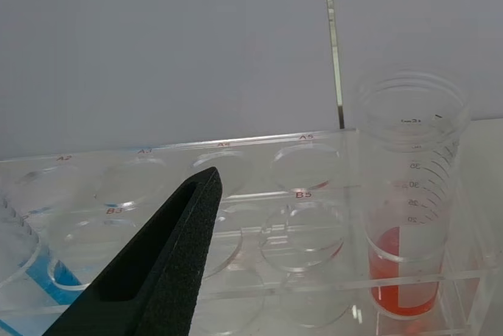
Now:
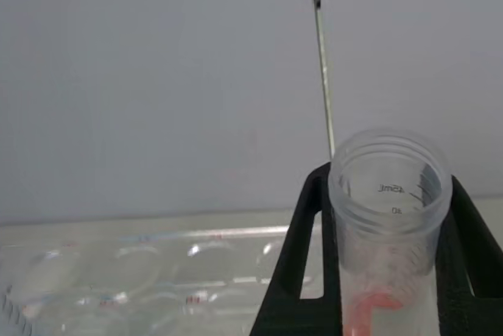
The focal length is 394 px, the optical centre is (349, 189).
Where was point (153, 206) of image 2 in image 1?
[153, 118]
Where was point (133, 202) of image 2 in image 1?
[131, 114]
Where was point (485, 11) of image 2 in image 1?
out of view
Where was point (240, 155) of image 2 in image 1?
[245, 56]
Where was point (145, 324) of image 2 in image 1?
hidden
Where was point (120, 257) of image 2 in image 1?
[122, 169]
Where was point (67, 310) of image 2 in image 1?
[73, 219]
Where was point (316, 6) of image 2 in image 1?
out of view
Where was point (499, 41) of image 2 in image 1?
out of view
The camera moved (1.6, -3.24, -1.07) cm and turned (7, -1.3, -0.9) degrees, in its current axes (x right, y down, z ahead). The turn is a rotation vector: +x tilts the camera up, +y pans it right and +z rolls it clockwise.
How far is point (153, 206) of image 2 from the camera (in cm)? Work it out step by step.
Same point in image 1: (153, 118)
Lens distortion: small
Without the rotation = (153, 118) rotated by (-7, 1.3, 0.9) degrees = (168, 164)
Disparity in y = 164 − 206 = -42 px
Pixels from centre = 164 − 189 = -25 px
Depth = (focal length × move down − pixels from centre × move ahead) / disparity = (394 × (-3.24) − (-25) × (-1.07)) / (-42) = (-1276.56 − 26.75) / (-42) = -1303.31 / (-42) = 31.0 cm
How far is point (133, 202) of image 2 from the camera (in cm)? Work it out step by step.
Same point in image 1: (131, 114)
Lens distortion: small
Without the rotation = (131, 114) rotated by (-7, 1.3, 0.9) degrees = (147, 160)
Disparity in y = 160 − 202 = -42 px
Pixels from centre = 160 − 189 = -29 px
Depth = (focal length × move down − pixels from centre × move ahead) / disparity = (394 × (-3.24) − (-29) × (-1.07)) / (-42) = (-1276.56 − 31.03) / (-42) = -1307.59 / (-42) = 31.1 cm
